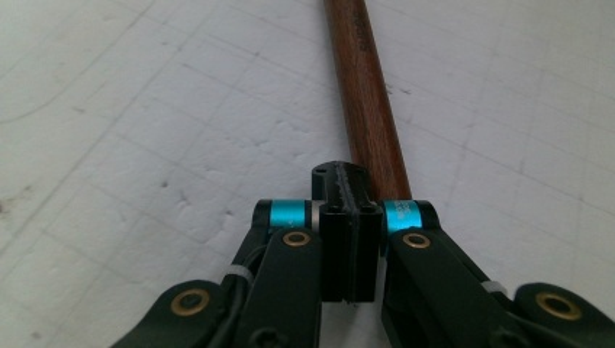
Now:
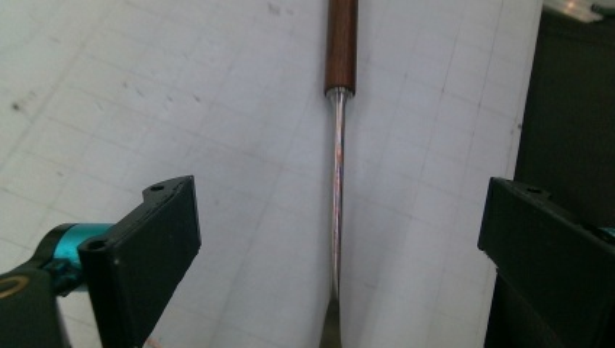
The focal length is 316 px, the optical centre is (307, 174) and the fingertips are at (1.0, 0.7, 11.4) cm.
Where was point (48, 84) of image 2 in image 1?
[54, 175]
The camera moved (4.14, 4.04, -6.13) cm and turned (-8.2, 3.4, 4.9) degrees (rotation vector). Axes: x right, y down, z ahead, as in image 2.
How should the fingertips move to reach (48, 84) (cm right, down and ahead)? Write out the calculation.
In image 1: (54, 175)
Lens distortion: small
Corrected for the turn = (54, 175) rotated by (8.2, -3.4, -4.9) degrees = (19, 152)
Disparity in y = 152 − 84 = 68 px
Pixels from centre = 152 − 174 = -22 px
Depth = (focal length × move down − pixels from centre × move ahead) / disparity = (316 × 4.04 − (-22) × (-6.13)) / 68 = (1276.64 − 134.86) / 68 = 1141.78 / 68 = 16.8 cm
Right of the camera = (x − centre x) × depth / focal length = (48 − 307) × 16.8 / 316 = -13.8 cm
Down from the camera = (y − centre y) × depth / focal length = (84 − 174) × 16.8 / 316 = -4.8 cm
From the fingertips = (right, down, depth) − fingertips = (-13.8, -4.8, 16.8) − (1.0, 0.7, 11.4) = (-14.8, -5.5, 5.4) cm
Between the fingers? no
